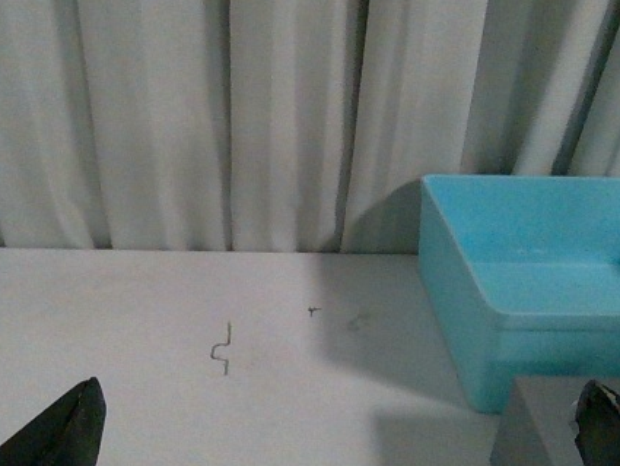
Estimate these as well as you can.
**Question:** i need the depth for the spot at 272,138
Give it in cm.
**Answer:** 57cm

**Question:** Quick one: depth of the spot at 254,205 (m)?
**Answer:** 0.61m

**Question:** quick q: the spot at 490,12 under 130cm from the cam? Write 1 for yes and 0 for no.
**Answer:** 1

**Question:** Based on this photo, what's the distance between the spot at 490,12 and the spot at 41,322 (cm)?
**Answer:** 49cm

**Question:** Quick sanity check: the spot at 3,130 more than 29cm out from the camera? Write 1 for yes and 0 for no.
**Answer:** 1

